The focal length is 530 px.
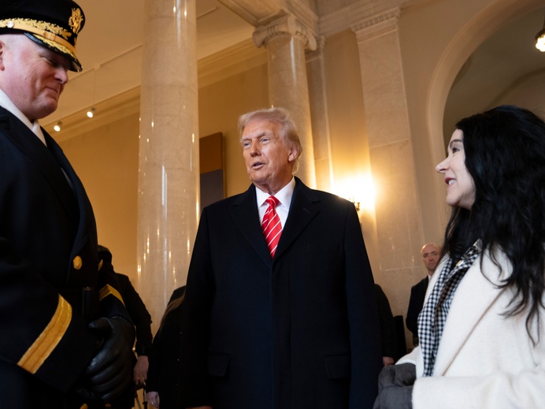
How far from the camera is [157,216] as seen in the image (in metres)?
5.20

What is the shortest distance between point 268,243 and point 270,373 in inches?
20.5

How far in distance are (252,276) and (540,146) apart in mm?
1148

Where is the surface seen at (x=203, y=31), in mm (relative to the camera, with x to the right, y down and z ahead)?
(-1295, -3241, 9728)

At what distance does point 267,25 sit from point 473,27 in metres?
3.07

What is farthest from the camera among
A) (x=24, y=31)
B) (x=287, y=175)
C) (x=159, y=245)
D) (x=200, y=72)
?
(x=200, y=72)

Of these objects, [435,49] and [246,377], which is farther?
[435,49]

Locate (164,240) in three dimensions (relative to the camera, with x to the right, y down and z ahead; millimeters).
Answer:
(-1062, 353, 5124)

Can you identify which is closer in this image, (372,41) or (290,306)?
(290,306)

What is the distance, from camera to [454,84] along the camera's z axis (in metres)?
11.9

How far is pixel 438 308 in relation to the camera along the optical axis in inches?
63.9

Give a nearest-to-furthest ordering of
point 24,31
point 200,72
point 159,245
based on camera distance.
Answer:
point 24,31 → point 159,245 → point 200,72

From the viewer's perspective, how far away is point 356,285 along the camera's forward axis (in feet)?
7.10

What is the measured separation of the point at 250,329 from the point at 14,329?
1061 mm

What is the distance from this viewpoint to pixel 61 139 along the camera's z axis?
534 inches

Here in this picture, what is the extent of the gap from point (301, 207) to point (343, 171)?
20.3ft

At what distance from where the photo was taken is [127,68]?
10985 millimetres

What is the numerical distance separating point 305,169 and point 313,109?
139 centimetres

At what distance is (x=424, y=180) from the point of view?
24.9 ft

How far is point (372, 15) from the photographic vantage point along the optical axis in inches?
327

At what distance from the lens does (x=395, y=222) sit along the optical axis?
7.58m

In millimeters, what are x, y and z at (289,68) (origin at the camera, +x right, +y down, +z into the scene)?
(260, -2116, 8123)

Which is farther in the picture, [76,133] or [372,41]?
[76,133]
